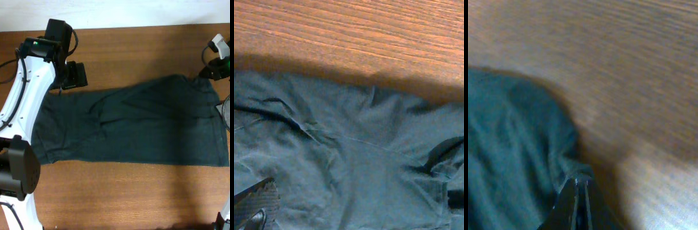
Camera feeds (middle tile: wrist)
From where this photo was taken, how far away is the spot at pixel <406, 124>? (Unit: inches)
8.0 inches
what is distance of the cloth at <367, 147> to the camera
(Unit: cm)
22.1 centimetres
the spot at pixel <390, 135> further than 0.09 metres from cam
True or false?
true
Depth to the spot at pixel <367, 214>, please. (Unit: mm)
241 millimetres
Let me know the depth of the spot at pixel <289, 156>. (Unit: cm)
23.4 centimetres
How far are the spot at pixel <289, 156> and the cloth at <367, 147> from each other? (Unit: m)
0.084 metres
